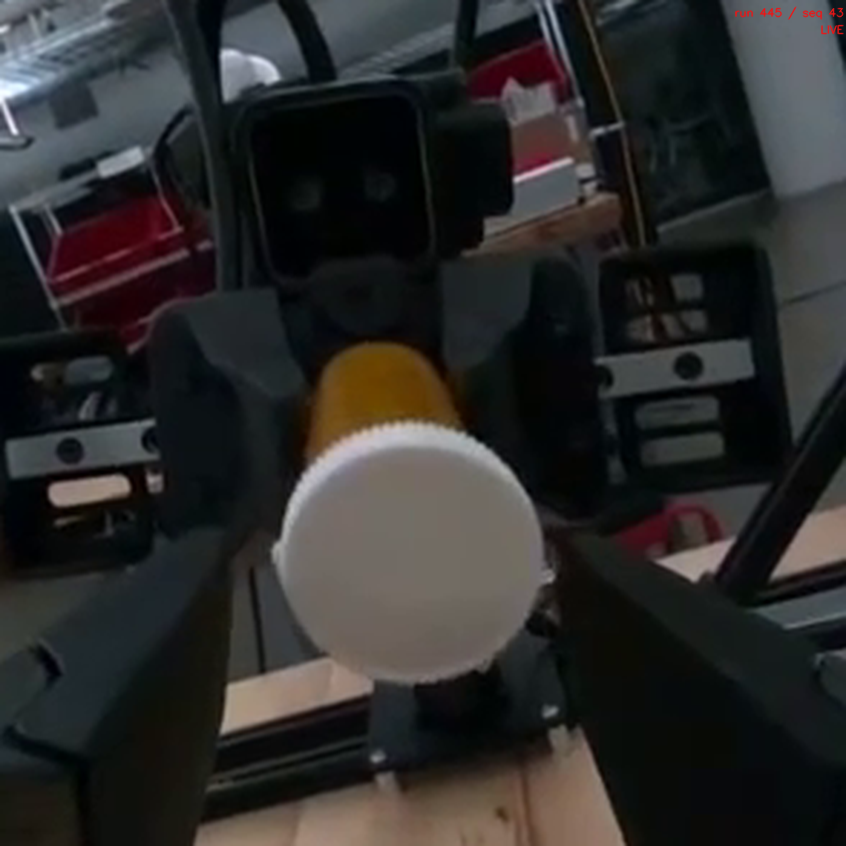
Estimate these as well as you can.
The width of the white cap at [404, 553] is 25 millimetres.
